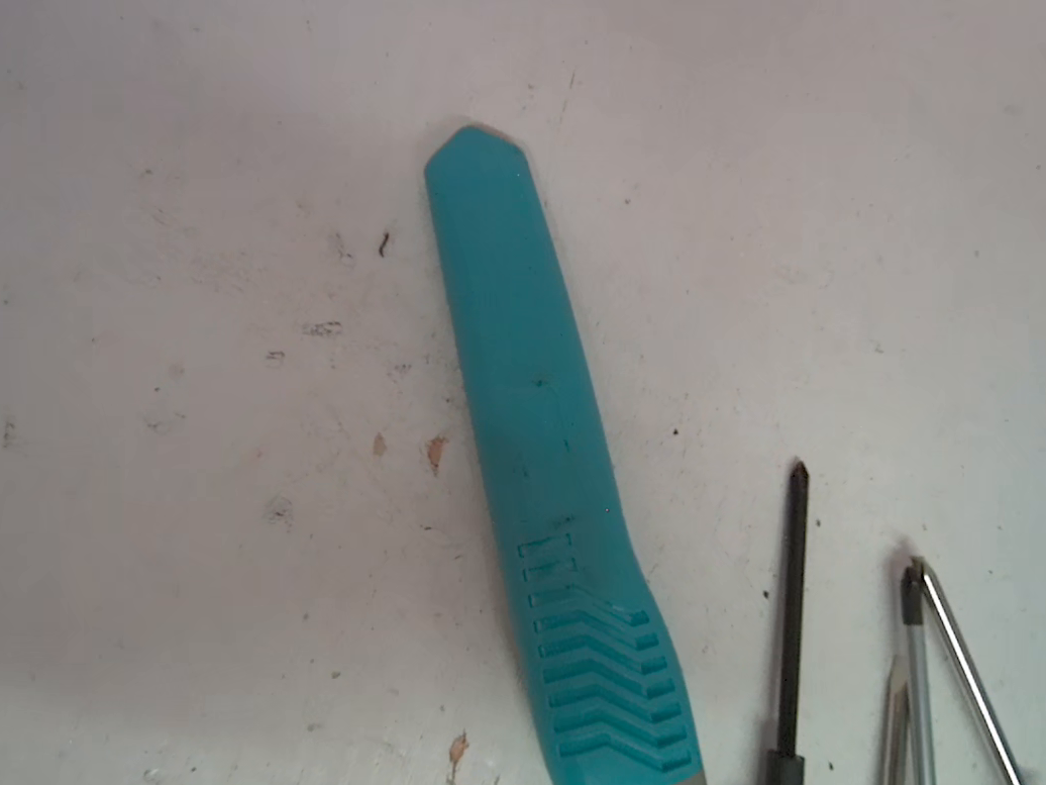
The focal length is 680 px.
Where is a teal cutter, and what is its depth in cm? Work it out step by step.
Position in the image: (550, 474)
Opposite edges: (490, 517), (616, 485)
Apparent size = sqrt((616 - 490)^2 + (517 - 485)^2) = 130 px
Real size: about 2.8 cm
Depth = focal length * real size / apparent size = 680 * 2.8 / 130 = 14.6 cm
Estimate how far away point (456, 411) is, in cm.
15.5
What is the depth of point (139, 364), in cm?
14.2
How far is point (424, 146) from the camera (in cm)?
15.6
